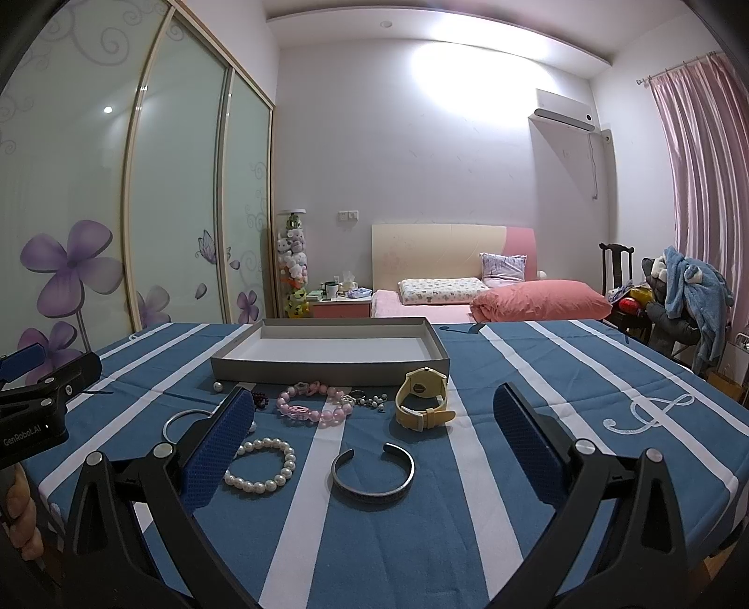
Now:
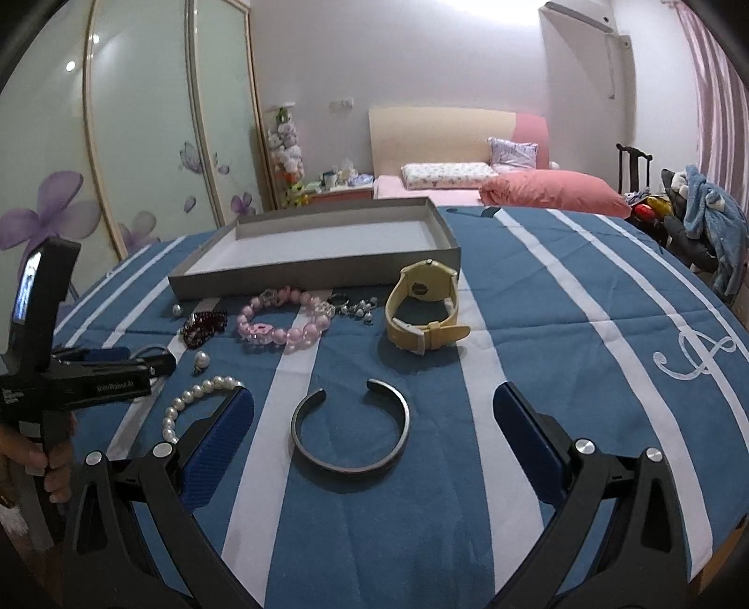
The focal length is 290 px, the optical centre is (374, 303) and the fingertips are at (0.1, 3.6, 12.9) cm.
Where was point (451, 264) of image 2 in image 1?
[443, 370]
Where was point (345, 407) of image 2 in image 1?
[368, 462]
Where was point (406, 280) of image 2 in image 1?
[409, 382]
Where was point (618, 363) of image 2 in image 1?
[571, 431]
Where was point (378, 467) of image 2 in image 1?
[394, 493]
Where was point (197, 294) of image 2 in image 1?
[233, 377]
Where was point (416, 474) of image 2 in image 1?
[421, 500]
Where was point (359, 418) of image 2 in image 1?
[378, 468]
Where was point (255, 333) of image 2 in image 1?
[295, 412]
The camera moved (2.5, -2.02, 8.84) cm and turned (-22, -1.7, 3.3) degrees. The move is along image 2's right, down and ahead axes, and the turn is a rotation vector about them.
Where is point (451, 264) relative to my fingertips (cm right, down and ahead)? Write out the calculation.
Match in image 1: (443, 370)
Lens distortion: too large to triangulate
Depth ≈ 26.1 cm
Right of the camera ≈ 7.2 cm
Down from the camera ≈ -3.7 cm
Offset = (right, down, depth) - fingertips = (7.2, -3.7, 26.1) - (0.1, 3.6, 12.9) = (7.1, -7.3, 13.2) cm
Between the fingers? no
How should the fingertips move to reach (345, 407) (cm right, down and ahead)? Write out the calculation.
Match in image 1: (368, 462)
Lens distortion: too large to triangulate
Depth ≈ 16.7 cm
Right of the camera ≈ -1.8 cm
Down from the camera ≈ 6.3 cm
Offset = (right, down, depth) - fingertips = (-1.8, 6.3, 16.7) - (0.1, 3.6, 12.9) = (-1.9, 2.7, 3.8) cm
Between the fingers? no
